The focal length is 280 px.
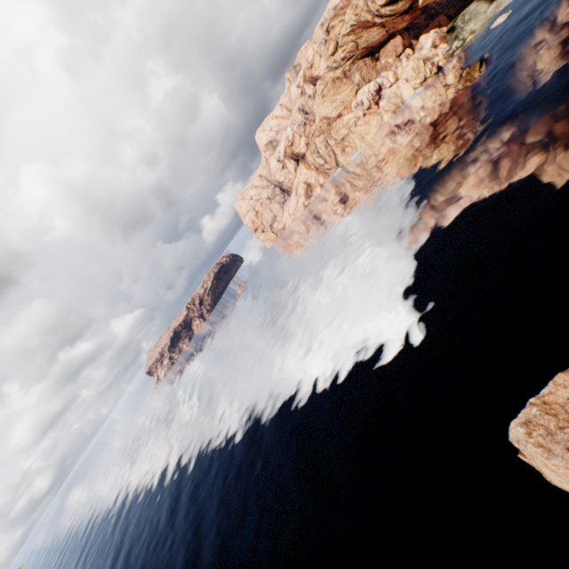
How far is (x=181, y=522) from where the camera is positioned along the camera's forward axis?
54312 mm

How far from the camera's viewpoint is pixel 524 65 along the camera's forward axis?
167 feet

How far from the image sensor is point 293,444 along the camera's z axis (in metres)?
41.2

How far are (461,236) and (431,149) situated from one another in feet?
108

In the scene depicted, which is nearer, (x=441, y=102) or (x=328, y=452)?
(x=328, y=452)

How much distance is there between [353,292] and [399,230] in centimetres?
1423

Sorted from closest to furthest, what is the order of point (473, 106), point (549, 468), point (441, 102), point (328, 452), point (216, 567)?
point (549, 468) < point (328, 452) < point (216, 567) < point (473, 106) < point (441, 102)

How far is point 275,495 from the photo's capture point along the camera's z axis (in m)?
38.2

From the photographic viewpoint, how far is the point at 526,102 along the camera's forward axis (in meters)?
43.9

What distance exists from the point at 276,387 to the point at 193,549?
2801 cm

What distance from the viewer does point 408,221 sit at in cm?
5166

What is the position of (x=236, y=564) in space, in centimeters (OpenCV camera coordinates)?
(-623, 3608, 3659)

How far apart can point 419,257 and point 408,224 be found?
1058 cm

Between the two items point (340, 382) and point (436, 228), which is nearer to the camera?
point (340, 382)

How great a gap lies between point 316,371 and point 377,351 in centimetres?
1258

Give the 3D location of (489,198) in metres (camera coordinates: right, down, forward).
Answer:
(27.53, -11.53, 38.22)

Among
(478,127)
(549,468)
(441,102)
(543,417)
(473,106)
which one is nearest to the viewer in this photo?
(549,468)

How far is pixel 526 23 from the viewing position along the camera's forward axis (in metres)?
59.8

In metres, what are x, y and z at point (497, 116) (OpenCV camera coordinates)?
(36.18, -28.63, 48.34)

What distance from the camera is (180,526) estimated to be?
2121 inches

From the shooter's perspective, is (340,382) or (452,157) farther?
(452,157)

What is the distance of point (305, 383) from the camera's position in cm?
4800

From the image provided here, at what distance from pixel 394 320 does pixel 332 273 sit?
2749cm
